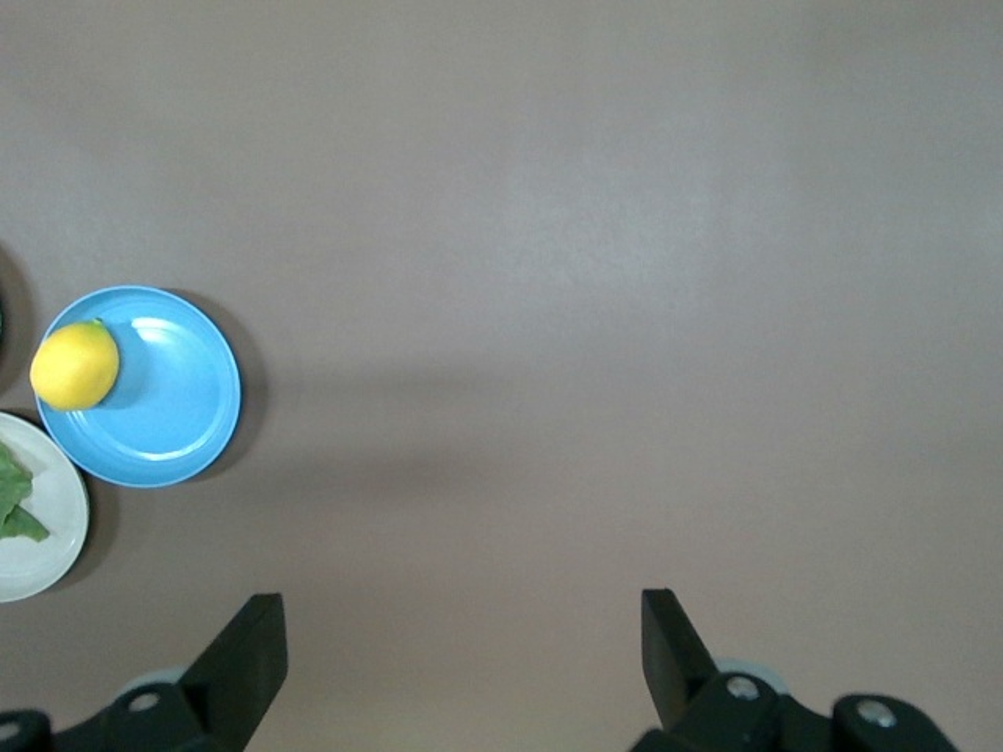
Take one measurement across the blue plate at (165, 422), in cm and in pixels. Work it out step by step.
Actual span ≈ 19.6 cm
Edges: (126, 485), (154, 288)
Span in the image = √((154 - 126)² + (485 - 288)²) = 199 px
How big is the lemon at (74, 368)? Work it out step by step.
Actual span ≈ 7.8 cm
Edges: (74, 323), (74, 409)
Span in the image = 409 - 323 = 86 px
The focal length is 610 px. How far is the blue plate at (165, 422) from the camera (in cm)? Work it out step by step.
Distance = focal length · actual span / span in the image = 610 · 19.6 / 199 = 60.1 cm
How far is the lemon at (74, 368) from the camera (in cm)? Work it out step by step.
Distance = focal length · actual span / span in the image = 610 · 7.8 / 86 = 55.3 cm
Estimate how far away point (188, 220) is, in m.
0.589
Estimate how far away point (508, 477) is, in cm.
62.0
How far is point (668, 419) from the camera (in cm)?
61.2
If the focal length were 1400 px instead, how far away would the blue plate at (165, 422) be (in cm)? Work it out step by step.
Distance = focal length · actual span / span in the image = 1400 · 19.6 / 199 = 137.9 cm
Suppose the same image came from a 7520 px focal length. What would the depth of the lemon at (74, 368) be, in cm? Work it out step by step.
Distance = focal length · actual span / span in the image = 7520 · 7.8 / 86 = 682.0 cm
